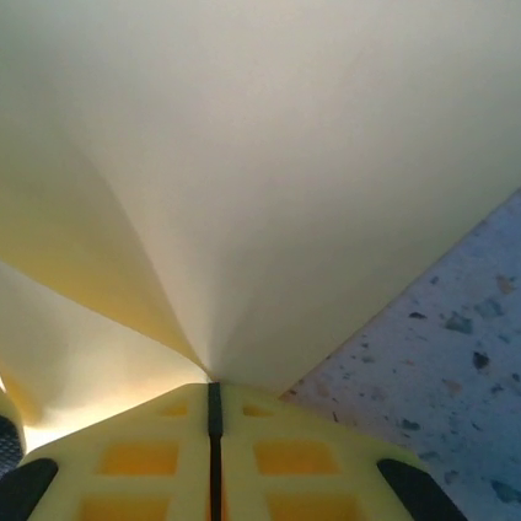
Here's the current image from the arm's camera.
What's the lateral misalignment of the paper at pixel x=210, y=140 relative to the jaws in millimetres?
left: 1 mm
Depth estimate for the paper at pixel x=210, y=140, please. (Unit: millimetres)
78 mm
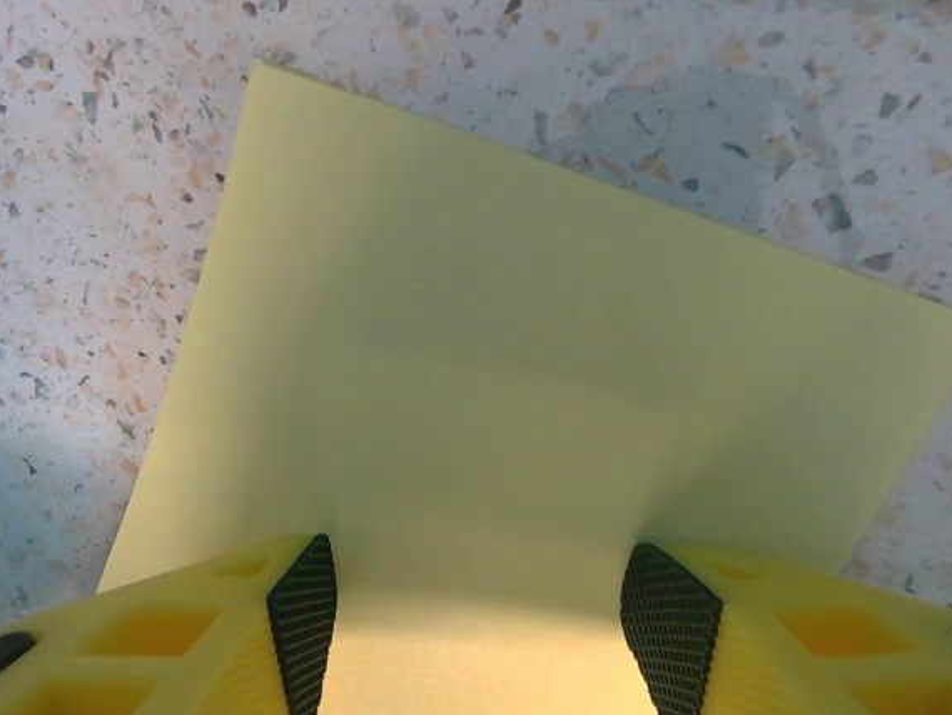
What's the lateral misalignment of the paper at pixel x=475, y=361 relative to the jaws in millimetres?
left: 2 mm
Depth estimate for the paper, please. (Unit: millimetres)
87 mm
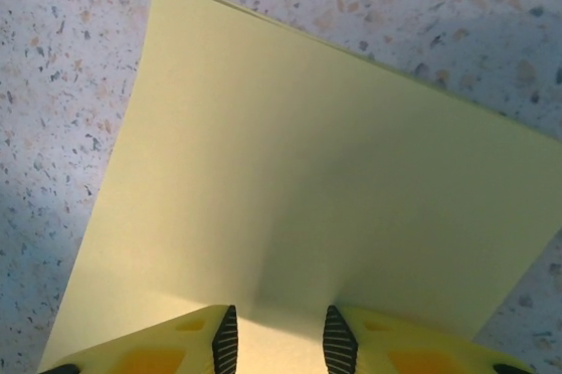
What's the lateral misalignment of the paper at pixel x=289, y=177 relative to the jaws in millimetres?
right: 1 mm
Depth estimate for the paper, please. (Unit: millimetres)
88 mm
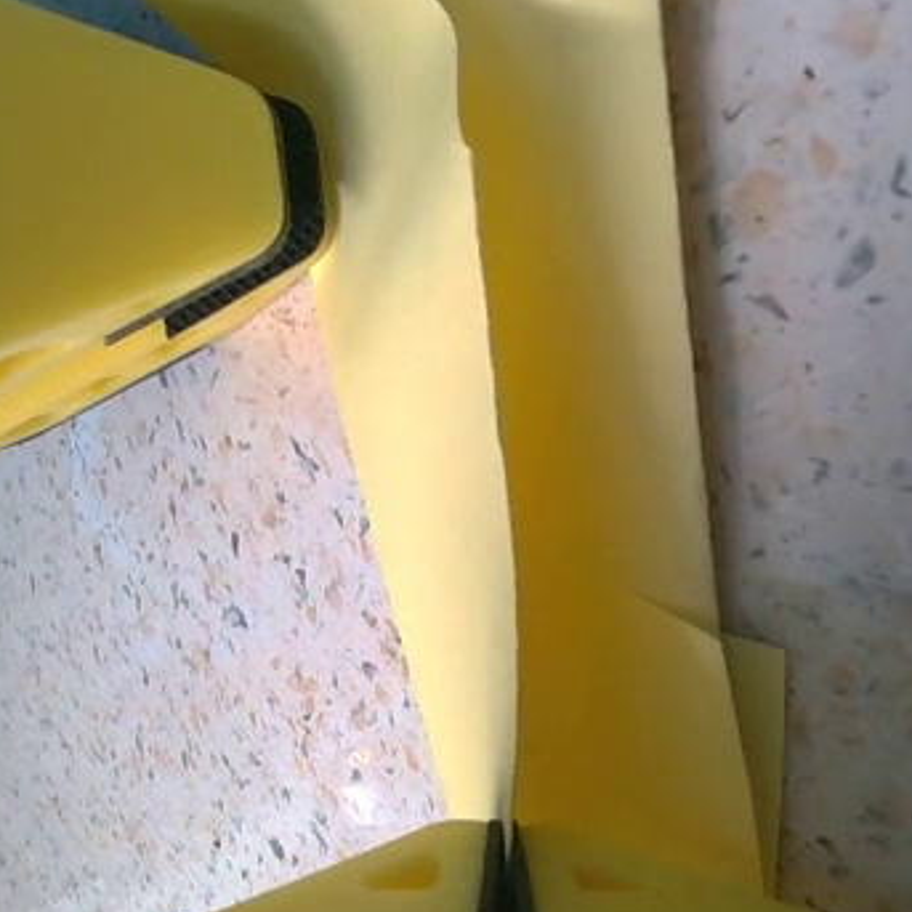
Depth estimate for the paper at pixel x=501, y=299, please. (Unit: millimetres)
91 mm
